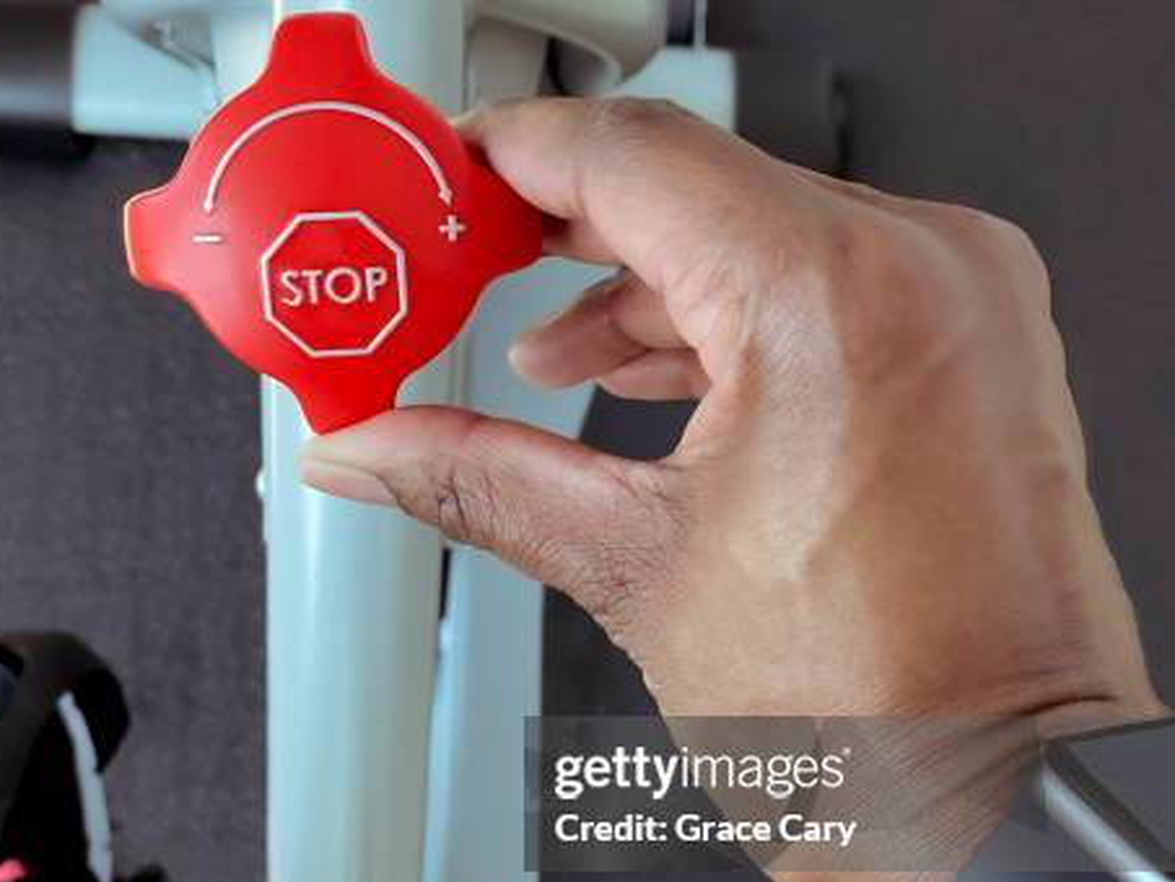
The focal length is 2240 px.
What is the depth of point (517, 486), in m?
0.415
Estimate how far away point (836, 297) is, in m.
0.390
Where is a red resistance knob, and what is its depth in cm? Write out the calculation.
Position in the image: (333, 226)
Endpoints: (229, 102), (437, 351)
Apparent size = √((437 - 229)² + (351 - 102)²) = 324 px
Real size ≈ 6.0 cm
Distance from the camera = focal length × real size / apparent size = 2240 × 6.0 / 324 = 41.5 cm
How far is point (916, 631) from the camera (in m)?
0.391
